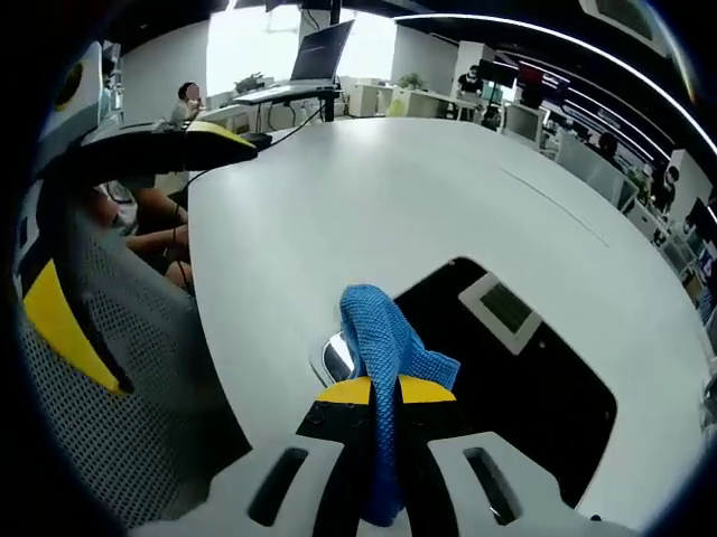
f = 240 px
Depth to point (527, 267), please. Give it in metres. 0.215 m
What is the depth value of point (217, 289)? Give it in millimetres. 166 mm
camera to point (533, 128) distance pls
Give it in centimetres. 133.4 cm
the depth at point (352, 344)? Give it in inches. 5.2 in
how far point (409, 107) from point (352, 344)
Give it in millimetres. 3960 mm
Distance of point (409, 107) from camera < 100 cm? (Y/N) N
